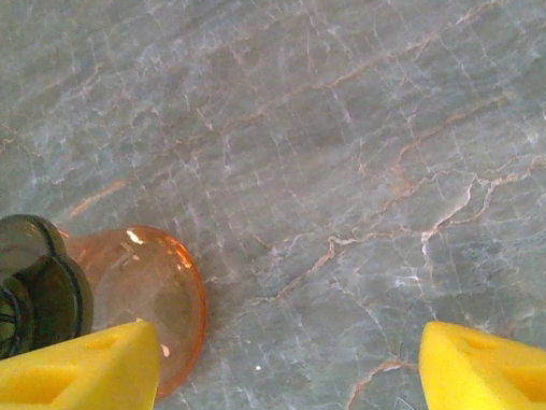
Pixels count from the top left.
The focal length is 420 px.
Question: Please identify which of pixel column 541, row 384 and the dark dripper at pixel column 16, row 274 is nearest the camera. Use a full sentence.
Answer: Of pixel column 541, row 384 and the dark dripper at pixel column 16, row 274, the camera is closer to pixel column 541, row 384.

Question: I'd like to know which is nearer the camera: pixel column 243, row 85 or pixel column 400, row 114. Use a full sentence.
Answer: Comparing how far pixel column 243, row 85 and pixel column 400, row 114 are from the camera, the nearer is pixel column 400, row 114.

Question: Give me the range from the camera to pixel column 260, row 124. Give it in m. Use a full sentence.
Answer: Measured from the camera, pixel column 260, row 124 is 0.254 m away.

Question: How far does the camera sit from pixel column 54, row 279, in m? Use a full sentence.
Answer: In this image, the depth of pixel column 54, row 279 is roughly 0.177 m.

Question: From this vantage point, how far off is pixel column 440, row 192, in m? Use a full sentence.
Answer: Judging by eye, pixel column 440, row 192 is 0.208 m from the camera.

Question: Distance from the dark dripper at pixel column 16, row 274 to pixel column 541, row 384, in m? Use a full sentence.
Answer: distance from pixel column 541, row 384 to the dark dripper at pixel column 16, row 274 is roughly 0.193 m

